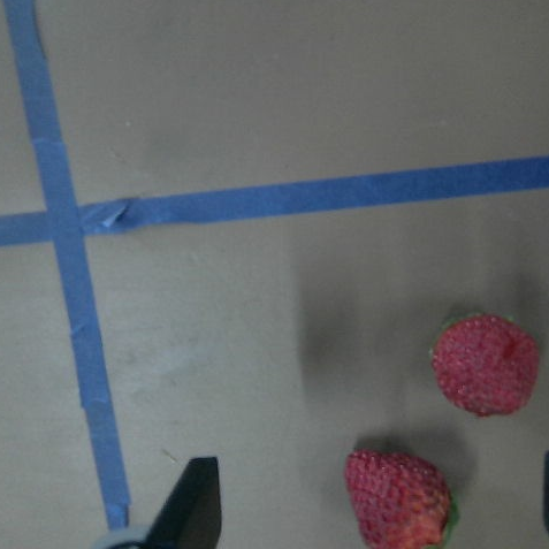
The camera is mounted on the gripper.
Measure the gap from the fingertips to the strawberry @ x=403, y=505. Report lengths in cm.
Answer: about 1.4 cm
